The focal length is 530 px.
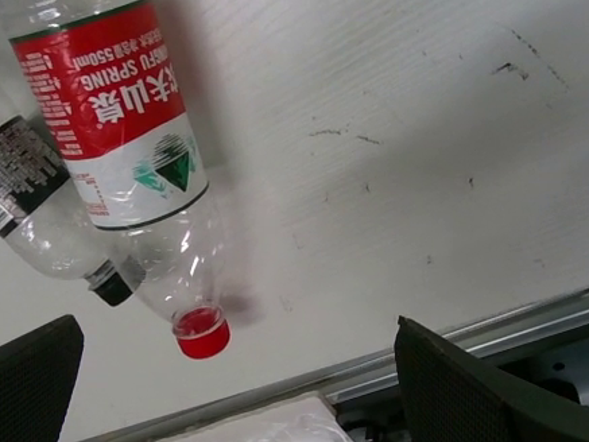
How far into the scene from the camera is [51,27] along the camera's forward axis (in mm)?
206

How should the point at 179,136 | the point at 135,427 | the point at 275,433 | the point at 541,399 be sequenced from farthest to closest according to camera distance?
the point at 135,427, the point at 275,433, the point at 179,136, the point at 541,399

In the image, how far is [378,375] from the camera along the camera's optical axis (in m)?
0.352

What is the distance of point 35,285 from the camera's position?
365mm

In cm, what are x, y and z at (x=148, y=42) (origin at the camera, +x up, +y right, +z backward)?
(7.5, -6.2, -22.6)

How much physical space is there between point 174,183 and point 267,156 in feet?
0.197

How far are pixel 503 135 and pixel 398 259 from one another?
86 mm

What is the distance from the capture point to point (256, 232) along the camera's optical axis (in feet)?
1.016

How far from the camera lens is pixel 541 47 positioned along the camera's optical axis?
0.238m

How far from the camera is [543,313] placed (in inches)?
11.96

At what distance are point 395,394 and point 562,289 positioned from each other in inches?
4.95

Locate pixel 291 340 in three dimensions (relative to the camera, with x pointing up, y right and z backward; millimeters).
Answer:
(-80, -2, -348)

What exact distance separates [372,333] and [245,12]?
0.199m

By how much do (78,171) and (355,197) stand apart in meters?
0.140

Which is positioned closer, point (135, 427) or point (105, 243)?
point (105, 243)

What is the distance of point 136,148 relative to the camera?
0.230 metres

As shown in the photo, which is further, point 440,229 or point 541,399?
point 440,229

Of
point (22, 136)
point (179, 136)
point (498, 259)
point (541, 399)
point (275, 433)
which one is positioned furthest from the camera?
point (275, 433)

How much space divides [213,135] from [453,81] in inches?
4.77

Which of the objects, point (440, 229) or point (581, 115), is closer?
point (581, 115)

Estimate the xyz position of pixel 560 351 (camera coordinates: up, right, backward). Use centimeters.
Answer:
(-7.6, 15.5, -31.2)

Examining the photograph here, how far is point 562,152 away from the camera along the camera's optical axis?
258 millimetres

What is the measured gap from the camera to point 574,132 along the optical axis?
0.253 meters
